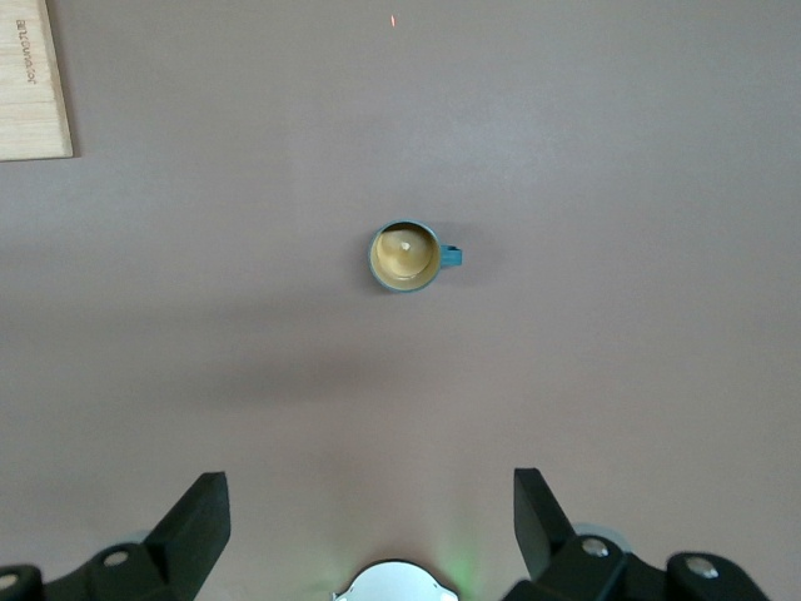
The breadth of the cup at column 407, row 256 is about 92 millimetres.
